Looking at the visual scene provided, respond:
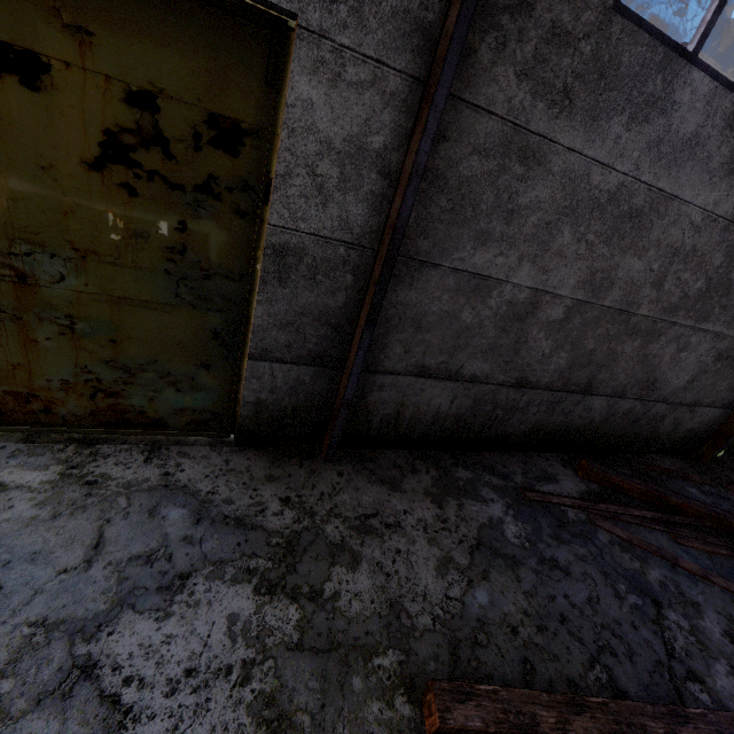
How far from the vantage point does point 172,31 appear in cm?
253

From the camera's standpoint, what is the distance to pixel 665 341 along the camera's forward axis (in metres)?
5.43

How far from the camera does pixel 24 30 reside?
2.35 metres

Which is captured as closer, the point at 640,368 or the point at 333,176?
the point at 333,176

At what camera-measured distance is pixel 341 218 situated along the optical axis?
3.26 m

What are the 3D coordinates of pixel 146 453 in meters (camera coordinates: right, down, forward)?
(-2.30, 0.90, 3.82)

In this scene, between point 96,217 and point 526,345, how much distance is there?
4.66m

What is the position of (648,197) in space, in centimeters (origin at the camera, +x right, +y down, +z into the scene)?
(310, -187, 405)

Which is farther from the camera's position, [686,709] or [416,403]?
[416,403]

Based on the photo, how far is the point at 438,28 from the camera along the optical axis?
2.75 meters

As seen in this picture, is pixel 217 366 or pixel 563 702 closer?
pixel 563 702

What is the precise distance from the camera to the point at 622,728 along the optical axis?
8.61 feet

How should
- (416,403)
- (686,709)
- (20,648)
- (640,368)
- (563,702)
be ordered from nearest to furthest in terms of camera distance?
1. (20,648)
2. (563,702)
3. (686,709)
4. (416,403)
5. (640,368)

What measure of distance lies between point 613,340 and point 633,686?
151 inches

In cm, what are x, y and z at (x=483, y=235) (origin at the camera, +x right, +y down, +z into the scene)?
(118, -134, 373)

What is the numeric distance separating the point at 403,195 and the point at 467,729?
3.87 meters

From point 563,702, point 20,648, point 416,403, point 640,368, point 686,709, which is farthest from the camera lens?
point 640,368

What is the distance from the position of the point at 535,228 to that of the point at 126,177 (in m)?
3.77

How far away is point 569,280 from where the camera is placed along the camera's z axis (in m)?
4.34

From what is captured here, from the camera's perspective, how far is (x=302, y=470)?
4.21 m

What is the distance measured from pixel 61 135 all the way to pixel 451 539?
4884 mm

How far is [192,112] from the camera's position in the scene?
278 centimetres

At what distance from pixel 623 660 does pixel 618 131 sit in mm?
4939
